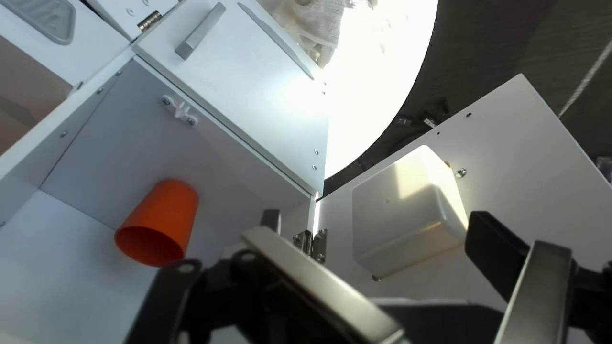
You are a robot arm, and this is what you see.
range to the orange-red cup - 37.1 cm.
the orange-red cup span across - 7.2 cm.
